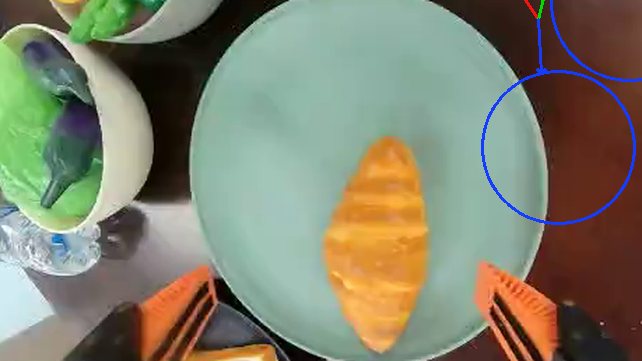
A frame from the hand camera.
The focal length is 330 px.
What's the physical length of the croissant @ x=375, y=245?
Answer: 13.4 cm.
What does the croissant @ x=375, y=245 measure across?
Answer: 6.2 cm.
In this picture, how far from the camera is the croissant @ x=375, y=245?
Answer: 19.3 cm.
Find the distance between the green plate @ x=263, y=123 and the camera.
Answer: 24.2 cm.
